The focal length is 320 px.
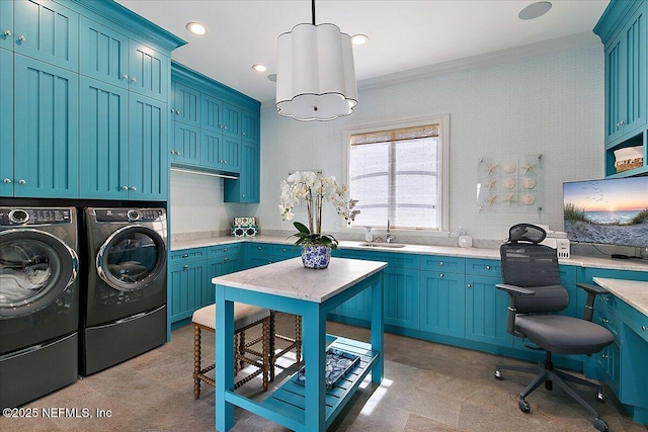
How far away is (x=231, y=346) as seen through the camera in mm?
1834

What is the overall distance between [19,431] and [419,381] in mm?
2577

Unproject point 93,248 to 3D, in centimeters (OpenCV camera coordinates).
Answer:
(-178, 25, 245)

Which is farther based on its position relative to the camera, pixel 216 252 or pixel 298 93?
pixel 216 252

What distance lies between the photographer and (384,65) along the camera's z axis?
139 inches

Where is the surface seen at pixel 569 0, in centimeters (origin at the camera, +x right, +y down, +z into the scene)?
(188, -165, 243)

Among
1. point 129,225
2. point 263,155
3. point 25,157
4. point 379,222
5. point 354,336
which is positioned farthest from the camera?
point 263,155

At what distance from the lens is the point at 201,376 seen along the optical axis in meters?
2.17

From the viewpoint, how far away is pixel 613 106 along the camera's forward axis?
9.09 feet

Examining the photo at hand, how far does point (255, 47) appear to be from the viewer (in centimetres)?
314

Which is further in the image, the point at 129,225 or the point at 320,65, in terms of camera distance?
the point at 129,225

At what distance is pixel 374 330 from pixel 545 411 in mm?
1184

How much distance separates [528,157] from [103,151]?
12.9 feet

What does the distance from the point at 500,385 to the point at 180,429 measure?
7.31ft

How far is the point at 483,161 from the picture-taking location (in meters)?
3.43

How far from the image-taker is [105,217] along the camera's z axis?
2.54 meters

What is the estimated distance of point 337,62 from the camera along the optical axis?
170cm

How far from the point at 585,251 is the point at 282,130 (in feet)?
12.7

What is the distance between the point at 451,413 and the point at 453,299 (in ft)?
3.91

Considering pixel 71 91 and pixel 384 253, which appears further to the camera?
pixel 384 253

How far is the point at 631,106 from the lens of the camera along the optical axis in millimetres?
2434

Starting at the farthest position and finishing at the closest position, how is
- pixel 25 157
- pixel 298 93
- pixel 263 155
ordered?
pixel 263 155, pixel 25 157, pixel 298 93

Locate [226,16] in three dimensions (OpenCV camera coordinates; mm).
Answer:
(-815, -1663, 2645)
